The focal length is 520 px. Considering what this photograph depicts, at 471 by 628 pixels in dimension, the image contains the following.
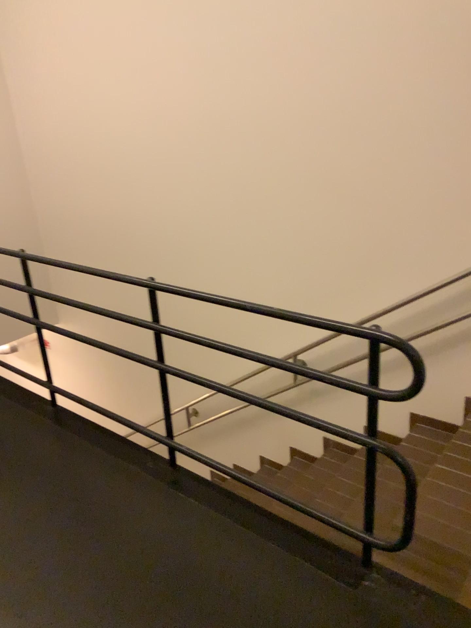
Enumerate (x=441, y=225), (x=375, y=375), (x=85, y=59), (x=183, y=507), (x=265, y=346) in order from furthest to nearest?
(x=85, y=59), (x=265, y=346), (x=441, y=225), (x=183, y=507), (x=375, y=375)

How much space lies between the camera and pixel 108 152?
12.3ft

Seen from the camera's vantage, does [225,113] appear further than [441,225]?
Yes

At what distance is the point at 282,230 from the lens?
9.91 feet

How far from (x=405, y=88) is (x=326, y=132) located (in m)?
0.44

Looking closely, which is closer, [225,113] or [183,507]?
[183,507]

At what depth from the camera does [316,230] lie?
2873 mm

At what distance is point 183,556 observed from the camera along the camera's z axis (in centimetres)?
185

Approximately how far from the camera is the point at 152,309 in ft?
6.61

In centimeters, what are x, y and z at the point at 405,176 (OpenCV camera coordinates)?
(80, -62, 245)

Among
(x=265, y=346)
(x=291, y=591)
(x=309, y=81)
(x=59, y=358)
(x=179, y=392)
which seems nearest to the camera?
(x=291, y=591)

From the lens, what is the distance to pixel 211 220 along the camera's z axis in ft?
11.0

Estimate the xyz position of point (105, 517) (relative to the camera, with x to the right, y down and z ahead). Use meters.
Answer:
(-0.51, 0.83, 2.06)

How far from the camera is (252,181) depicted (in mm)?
3035

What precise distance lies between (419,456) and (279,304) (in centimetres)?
119

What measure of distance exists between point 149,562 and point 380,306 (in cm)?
171

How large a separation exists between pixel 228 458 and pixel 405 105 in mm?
2731

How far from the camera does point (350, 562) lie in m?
1.81

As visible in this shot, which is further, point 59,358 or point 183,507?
point 59,358

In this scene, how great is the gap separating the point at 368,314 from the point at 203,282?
119 centimetres

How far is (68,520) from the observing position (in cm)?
206

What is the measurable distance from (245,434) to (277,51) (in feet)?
8.32

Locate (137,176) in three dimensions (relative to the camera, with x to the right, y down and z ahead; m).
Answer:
(-0.68, -0.91, 3.64)
